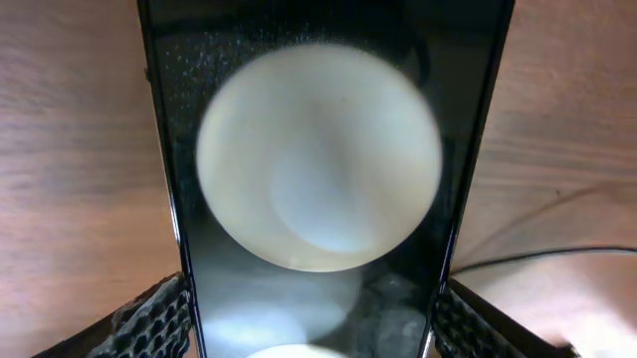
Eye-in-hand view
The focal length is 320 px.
<question>offset fingertips→the phone, gripper frame, all three axes
A. right: 0.001 meters, down: 0.038 meters, back: 0.002 meters B. right: 0.001 meters, up: 0.038 meters, back: 0.002 meters</question>
<answer>B</answer>
